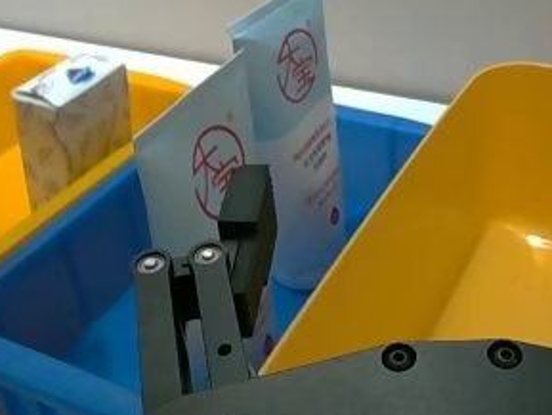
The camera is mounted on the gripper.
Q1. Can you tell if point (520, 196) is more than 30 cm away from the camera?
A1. yes

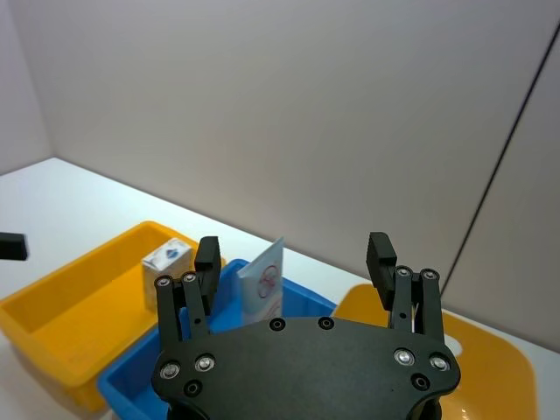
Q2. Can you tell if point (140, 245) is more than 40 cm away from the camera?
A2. yes

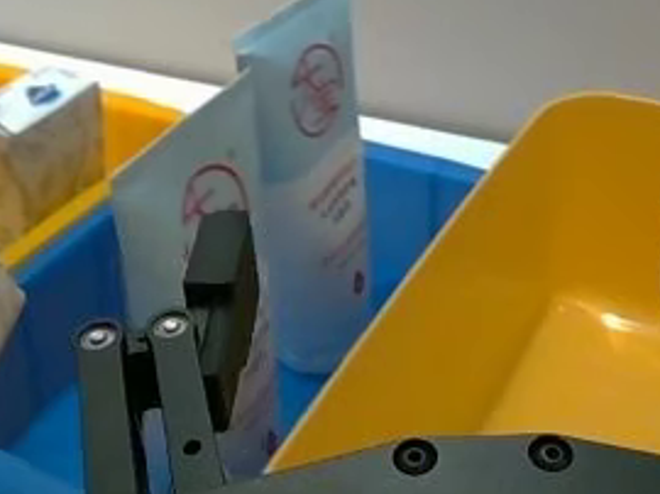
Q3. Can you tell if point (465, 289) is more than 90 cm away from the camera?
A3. no

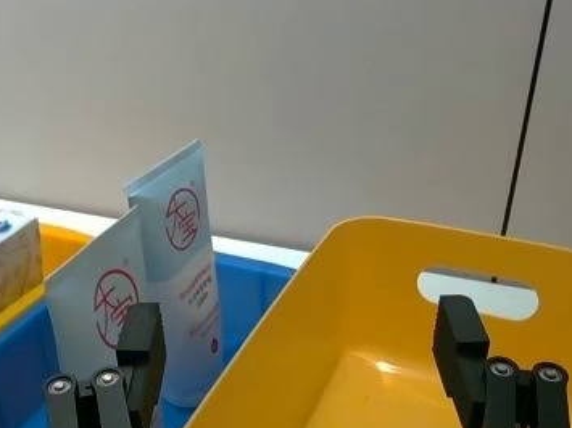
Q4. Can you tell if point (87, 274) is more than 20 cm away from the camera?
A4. yes

